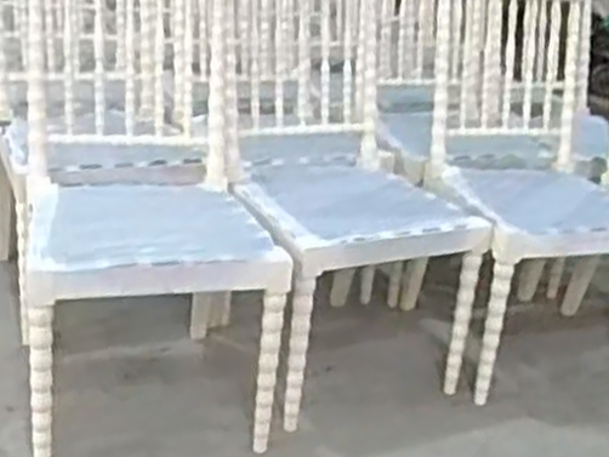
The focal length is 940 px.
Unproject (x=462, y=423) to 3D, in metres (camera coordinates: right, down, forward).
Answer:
(0.347, 0.428, 2.036)

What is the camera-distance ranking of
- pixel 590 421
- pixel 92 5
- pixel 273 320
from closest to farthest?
1. pixel 273 320
2. pixel 92 5
3. pixel 590 421

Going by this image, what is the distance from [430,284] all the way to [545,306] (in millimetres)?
333

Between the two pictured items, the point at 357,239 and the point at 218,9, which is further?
the point at 218,9

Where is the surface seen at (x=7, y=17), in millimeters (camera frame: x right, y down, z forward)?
(-780, -556, 2512)

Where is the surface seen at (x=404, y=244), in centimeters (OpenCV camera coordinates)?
(20.1, 3.2, 187.2)

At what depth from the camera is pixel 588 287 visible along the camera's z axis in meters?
2.582

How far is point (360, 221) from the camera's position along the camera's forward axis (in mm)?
1942

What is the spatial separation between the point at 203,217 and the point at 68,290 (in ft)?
1.266

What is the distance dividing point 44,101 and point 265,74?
0.494m

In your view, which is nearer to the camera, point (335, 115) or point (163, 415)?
point (163, 415)

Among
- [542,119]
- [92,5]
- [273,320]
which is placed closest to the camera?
[273,320]

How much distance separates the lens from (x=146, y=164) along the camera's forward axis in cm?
219.6

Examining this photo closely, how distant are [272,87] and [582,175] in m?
0.881

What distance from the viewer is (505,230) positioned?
1987 millimetres

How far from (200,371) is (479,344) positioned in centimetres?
65.7

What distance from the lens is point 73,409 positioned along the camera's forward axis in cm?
191.8

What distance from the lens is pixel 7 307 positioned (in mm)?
2344

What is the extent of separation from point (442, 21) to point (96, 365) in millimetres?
1222

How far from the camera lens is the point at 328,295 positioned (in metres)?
2.555

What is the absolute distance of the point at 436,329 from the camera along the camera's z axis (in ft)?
8.485

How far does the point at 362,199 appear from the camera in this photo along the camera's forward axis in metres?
2.099

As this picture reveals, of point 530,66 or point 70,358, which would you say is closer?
point 70,358
